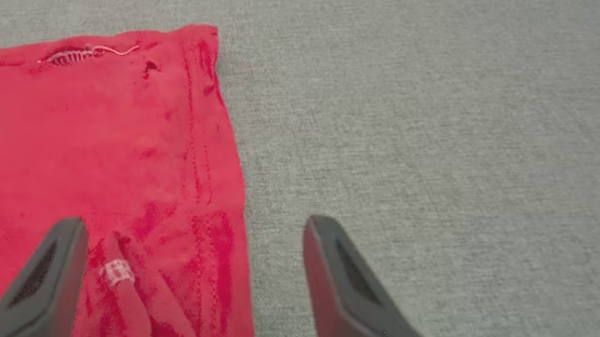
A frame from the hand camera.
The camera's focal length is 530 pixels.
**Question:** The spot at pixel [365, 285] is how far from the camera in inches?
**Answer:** 3.5 in

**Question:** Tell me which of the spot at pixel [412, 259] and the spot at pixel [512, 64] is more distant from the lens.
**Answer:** The spot at pixel [512, 64]

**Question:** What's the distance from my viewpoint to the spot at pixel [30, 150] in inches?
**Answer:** 7.8 in

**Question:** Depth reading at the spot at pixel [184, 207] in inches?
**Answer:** 7.2 in

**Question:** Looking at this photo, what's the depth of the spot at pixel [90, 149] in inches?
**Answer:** 7.9 in

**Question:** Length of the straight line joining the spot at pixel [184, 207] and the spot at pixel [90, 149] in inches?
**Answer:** 1.9 in

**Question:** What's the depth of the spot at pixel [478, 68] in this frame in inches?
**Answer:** 10.5 in

